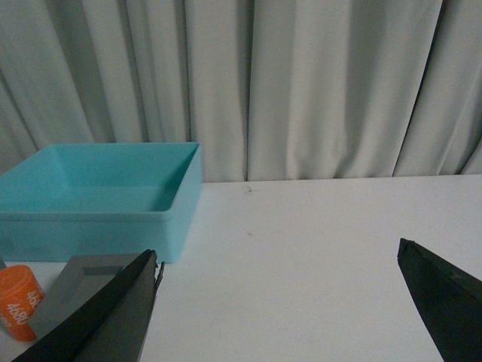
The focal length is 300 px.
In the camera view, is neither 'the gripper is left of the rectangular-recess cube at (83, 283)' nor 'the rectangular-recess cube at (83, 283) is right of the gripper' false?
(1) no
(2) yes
1
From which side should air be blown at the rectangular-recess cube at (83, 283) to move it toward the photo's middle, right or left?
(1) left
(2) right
1
